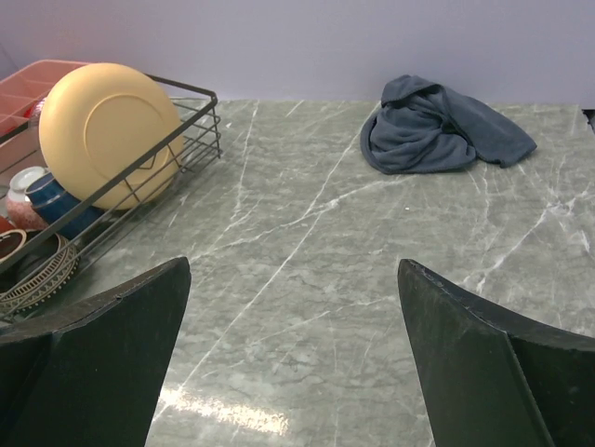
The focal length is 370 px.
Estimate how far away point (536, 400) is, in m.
0.060
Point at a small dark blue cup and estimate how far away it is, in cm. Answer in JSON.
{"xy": [53, 200], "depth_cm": 45.5}
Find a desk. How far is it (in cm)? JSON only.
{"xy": [372, 214], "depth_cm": 49.8}
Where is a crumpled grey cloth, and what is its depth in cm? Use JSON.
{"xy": [442, 126], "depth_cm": 54.6}
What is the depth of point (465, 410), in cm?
8.7
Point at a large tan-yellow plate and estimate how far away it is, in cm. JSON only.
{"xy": [108, 130], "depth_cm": 46.5}
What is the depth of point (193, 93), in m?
0.785
